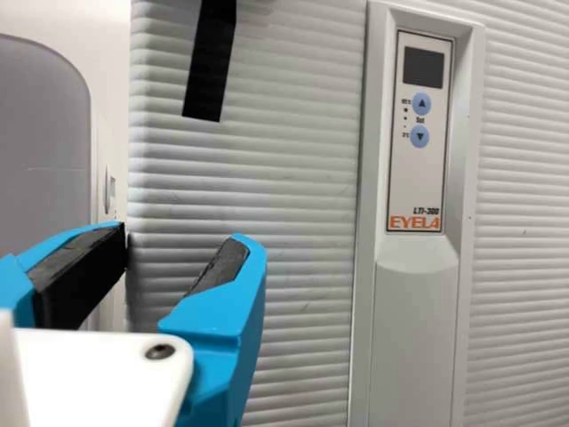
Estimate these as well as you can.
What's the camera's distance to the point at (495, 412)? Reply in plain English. The camera sees the point at (495, 412) at a depth of 11.2in.
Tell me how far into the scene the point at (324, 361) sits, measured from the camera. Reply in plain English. The distance between the lens and the point at (324, 361) is 9.4in.
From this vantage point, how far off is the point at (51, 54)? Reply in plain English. From the lens, the point at (51, 54) is about 10.1in away.
